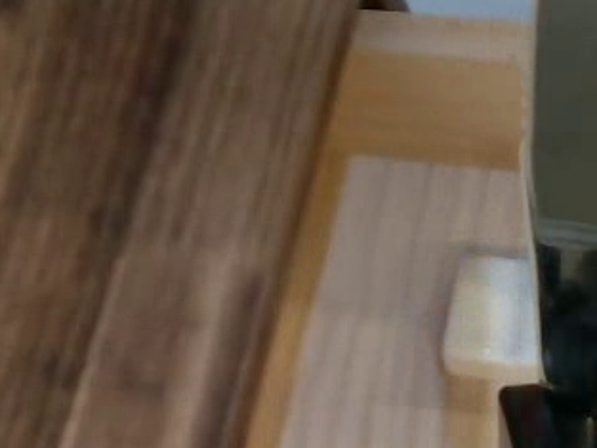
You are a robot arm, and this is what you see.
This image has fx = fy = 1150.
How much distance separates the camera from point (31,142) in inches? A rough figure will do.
Roughly 15 inches.
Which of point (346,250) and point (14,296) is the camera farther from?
Point (346,250) is the farther one.
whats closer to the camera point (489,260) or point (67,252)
Looks like point (67,252).
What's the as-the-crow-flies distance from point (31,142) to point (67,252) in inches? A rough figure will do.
Roughly 2 inches.
